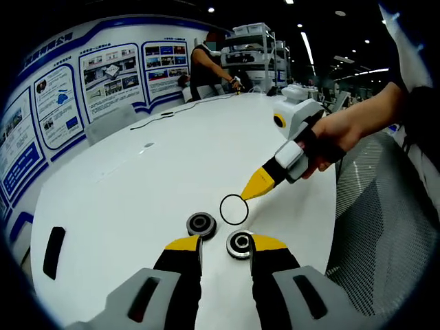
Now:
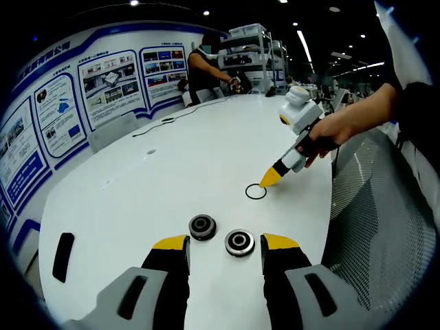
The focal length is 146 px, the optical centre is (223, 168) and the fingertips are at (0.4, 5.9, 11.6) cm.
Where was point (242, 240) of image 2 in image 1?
[246, 241]
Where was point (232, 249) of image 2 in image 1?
[234, 251]
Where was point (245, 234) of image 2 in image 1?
[248, 235]
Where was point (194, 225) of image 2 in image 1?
[193, 223]
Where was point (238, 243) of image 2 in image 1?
[240, 245]
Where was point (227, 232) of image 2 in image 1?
[229, 232]
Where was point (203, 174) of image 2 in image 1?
[202, 170]
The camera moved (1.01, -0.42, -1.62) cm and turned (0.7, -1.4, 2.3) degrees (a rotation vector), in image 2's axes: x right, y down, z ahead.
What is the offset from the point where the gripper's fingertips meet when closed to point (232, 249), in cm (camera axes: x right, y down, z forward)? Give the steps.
In image 1: (234, 251)
Lens distortion: too large to triangulate
Estimated depth: about 18.0 cm
Right of the camera: about 1.2 cm
Down from the camera: about 11.1 cm
From the fingertips = (right, down, depth) - fingertips = (1.2, 11.1, 18.0) - (0.4, 5.9, 11.6) = (0.8, 5.2, 6.4) cm
Between the fingers? no
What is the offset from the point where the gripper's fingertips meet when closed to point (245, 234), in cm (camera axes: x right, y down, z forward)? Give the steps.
In image 1: (248, 235)
Lens distortion: small
Without the rotation = (248, 235) rotated by (-0.7, 1.4, -2.3) degrees = (255, 236)
Shift in x = 255 - 245 = 10 px
Pixels from centre = 255 - 223 = 32 px
Depth = (focal length * move right - pixels from centre * move ahead) / shift = (146 * 1.01 - 32 * (-1.62)) / 10 = (147.46 - (-51.84)) / 10 = 199.3 / 10 = 19.9 cm
Right of the camera: about 3.2 cm
Down from the camera: about 9.7 cm
From the fingertips = (right, down, depth) - fingertips = (3.2, 9.7, 19.9) - (0.4, 5.9, 11.6) = (2.8, 3.8, 8.3) cm
Between the fingers? no
